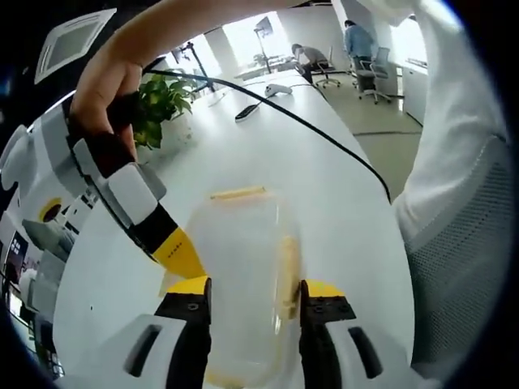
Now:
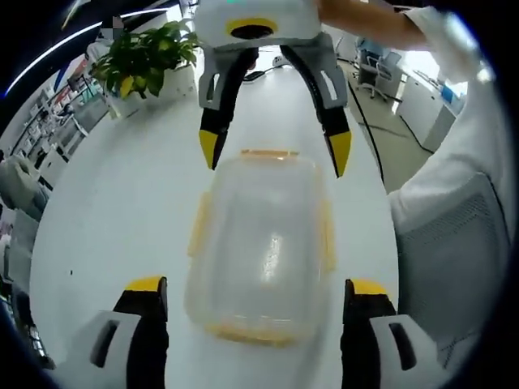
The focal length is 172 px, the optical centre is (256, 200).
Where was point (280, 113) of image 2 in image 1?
[271, 144]
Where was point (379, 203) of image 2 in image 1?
[382, 216]
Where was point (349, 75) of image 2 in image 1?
[350, 87]
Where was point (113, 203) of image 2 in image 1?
[127, 249]
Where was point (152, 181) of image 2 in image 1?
hidden
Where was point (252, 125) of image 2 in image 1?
[243, 163]
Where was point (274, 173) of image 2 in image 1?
[262, 208]
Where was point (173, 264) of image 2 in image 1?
hidden
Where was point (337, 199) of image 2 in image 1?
[330, 225]
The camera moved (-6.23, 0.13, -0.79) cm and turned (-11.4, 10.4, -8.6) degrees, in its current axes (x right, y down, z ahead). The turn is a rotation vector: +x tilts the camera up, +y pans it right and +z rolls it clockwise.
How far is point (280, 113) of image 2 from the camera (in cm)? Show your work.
In image 1: (271, 144)
Lens distortion: too large to triangulate
Depth by eye ≈ 35.0 cm
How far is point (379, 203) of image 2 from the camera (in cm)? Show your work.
In image 1: (382, 216)
Lens distortion: too large to triangulate
Depth by eye ≈ 21.3 cm
